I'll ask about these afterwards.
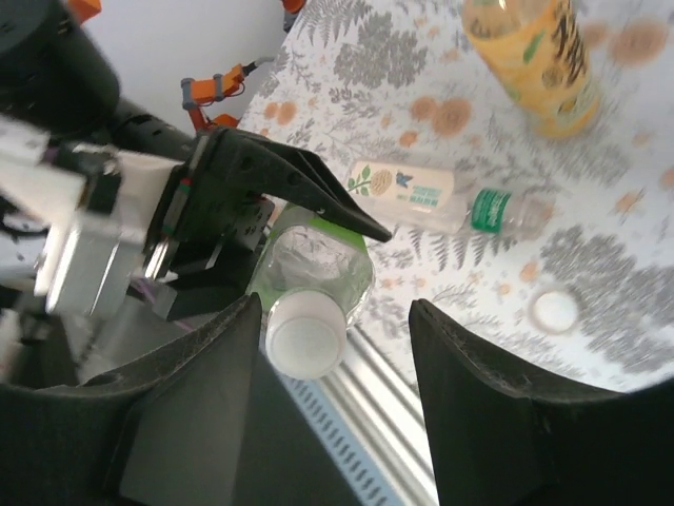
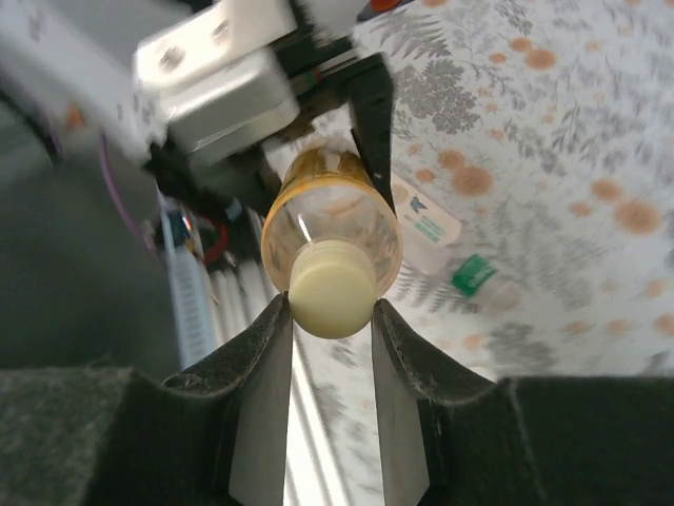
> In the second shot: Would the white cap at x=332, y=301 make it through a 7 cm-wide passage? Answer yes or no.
Yes
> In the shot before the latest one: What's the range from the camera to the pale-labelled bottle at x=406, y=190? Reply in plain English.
Estimated at 40.8 cm.
